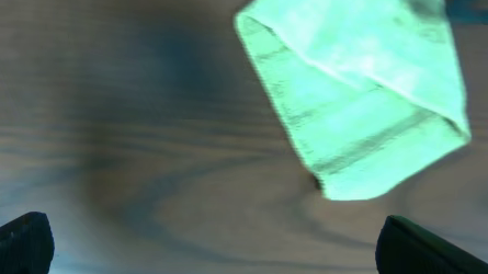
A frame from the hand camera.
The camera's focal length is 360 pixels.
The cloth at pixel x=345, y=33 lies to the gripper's right.
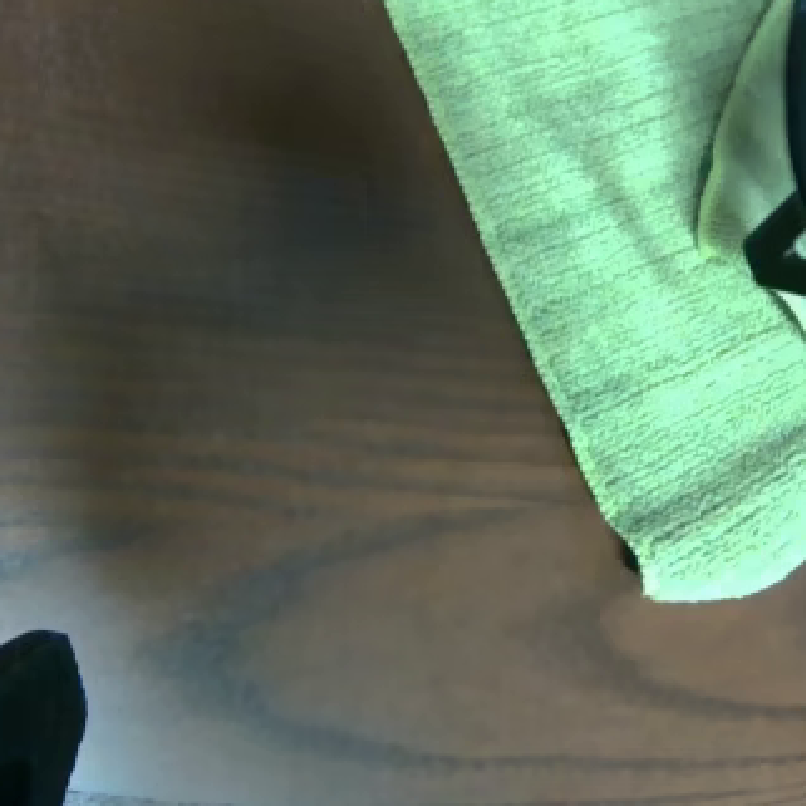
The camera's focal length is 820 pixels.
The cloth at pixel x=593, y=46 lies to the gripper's right.
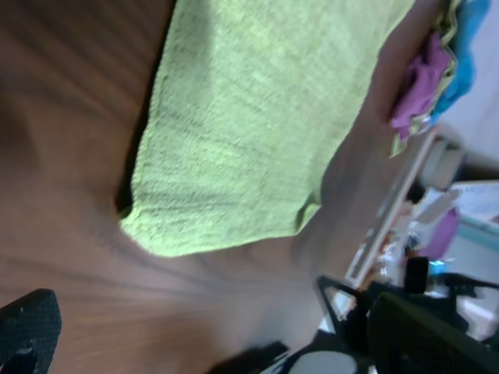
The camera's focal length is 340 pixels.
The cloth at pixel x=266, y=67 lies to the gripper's right.
